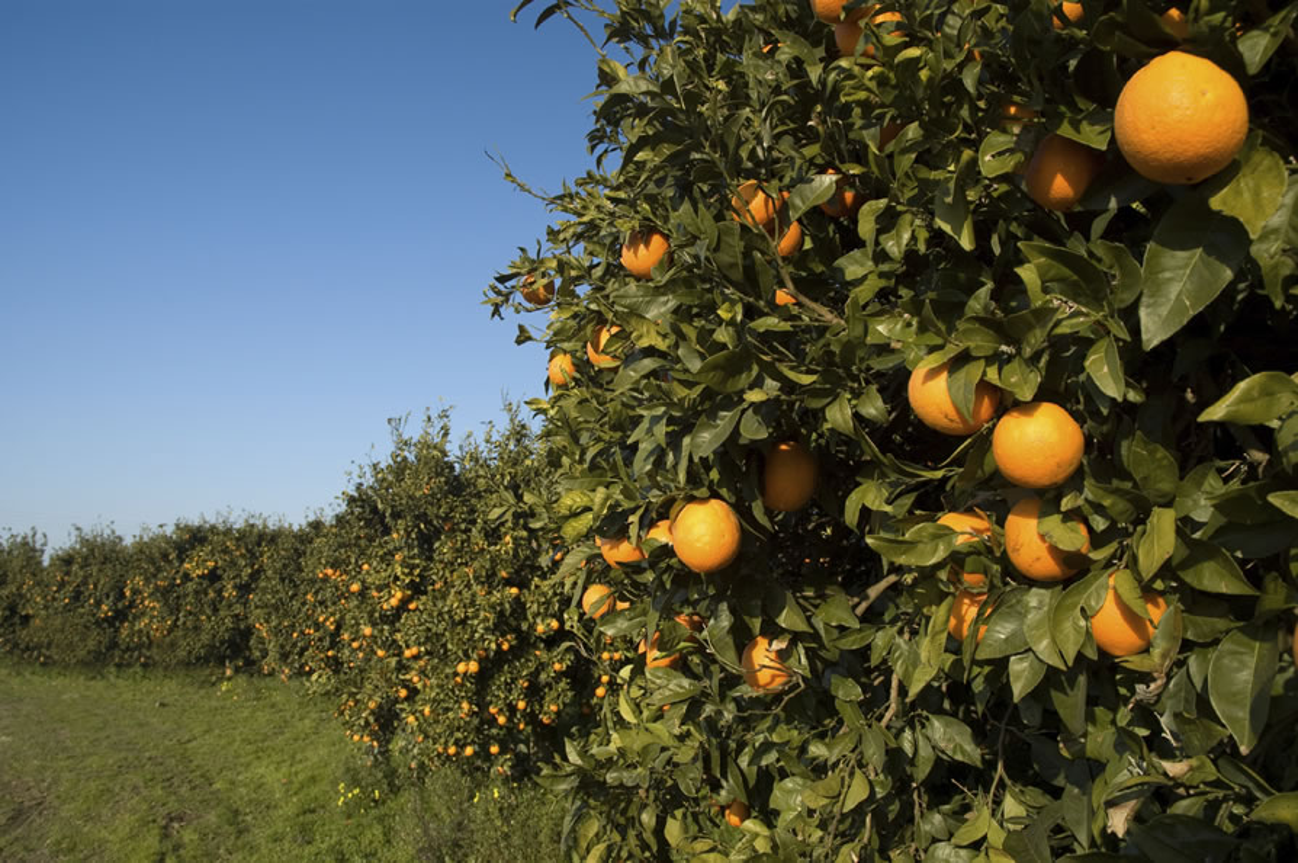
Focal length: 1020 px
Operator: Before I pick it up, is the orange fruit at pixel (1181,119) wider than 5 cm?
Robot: Yes
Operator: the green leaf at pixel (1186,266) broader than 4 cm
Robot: Yes
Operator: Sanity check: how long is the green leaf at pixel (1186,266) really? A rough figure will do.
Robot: It's about 9 cm long.
